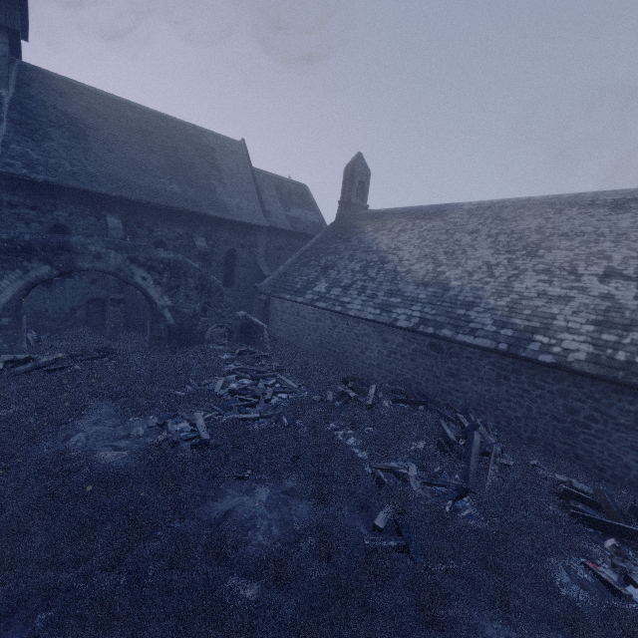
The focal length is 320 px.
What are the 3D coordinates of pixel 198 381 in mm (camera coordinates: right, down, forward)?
(-4310, 2235, 11445)

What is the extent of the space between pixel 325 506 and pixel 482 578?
9.24 feet

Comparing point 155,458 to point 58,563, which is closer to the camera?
point 58,563

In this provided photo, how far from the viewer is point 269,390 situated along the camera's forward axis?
454 inches

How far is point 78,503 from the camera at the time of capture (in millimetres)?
5367

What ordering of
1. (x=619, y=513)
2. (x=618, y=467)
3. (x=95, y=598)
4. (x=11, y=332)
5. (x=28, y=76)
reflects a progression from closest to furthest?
(x=95, y=598) → (x=619, y=513) → (x=618, y=467) → (x=11, y=332) → (x=28, y=76)

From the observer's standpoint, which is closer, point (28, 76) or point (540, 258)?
point (540, 258)

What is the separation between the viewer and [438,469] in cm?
786

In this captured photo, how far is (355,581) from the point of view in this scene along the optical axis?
14.7ft

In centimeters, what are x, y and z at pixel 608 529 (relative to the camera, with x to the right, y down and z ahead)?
(565, 411, 622)

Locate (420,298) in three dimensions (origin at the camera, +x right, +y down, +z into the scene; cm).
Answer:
(418, -84, 1317)

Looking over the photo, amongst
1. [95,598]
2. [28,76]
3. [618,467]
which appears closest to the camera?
[95,598]

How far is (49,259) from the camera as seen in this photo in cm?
1181

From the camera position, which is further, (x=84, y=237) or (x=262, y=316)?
(x=262, y=316)

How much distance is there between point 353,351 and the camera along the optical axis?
1470 cm

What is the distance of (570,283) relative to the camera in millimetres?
10406

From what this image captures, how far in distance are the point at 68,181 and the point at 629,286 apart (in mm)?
21931

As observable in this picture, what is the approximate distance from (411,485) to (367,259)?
12.6 metres

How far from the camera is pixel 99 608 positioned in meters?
3.77

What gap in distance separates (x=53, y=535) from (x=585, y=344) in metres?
12.2

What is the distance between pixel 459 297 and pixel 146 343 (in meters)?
13.7

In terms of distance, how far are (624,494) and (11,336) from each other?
19143mm

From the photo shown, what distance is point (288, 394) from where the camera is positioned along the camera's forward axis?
11.6m
